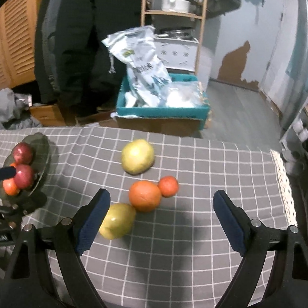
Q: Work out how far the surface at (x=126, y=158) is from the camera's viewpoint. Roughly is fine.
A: 31cm
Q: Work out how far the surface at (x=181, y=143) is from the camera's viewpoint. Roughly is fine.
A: 37cm
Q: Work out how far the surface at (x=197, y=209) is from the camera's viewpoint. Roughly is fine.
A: 30cm
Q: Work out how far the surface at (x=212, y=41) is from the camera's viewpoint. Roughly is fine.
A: 76cm
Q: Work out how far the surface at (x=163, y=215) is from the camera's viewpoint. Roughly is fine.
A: 29cm
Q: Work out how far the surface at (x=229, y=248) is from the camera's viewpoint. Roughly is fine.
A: 24cm
